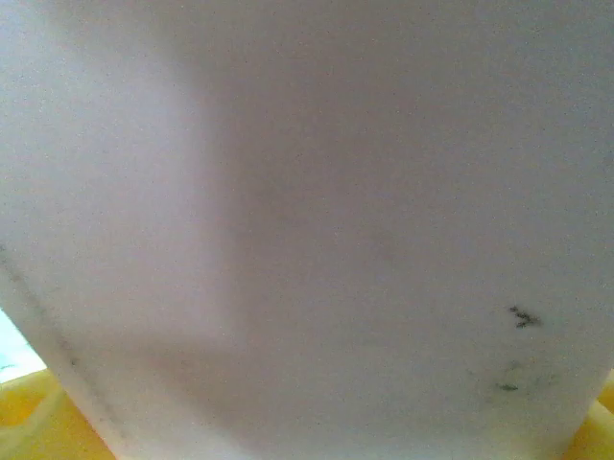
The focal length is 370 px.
Find the distance between point (66, 355) and the camera. Reply in plain English.
From the lens, point (66, 355) is about 6.0 centimetres away.
In three-dimensional space, how far apart are point (267, 312) and point (23, 29)? Reply in plain English.
The 3D distance between point (267, 312) and point (23, 29) comes to 4.4 centimetres.
If you stretched a string from point (277, 395) straight to point (75, 58), how long would it be? Reply in plain English.
The direct distance between point (277, 395) and point (75, 58) works out to 5.6 centimetres.
Along the viewing direction, how far away is point (23, 29)? Reply in plain English.
The camera's distance to point (23, 29) comes out to 3.9 centimetres.
What is the true 3D distance from point (321, 363) to point (66, 355)? Reply in plain English.
The distance separating point (321, 363) and point (66, 355) is roughly 4.2 centimetres.
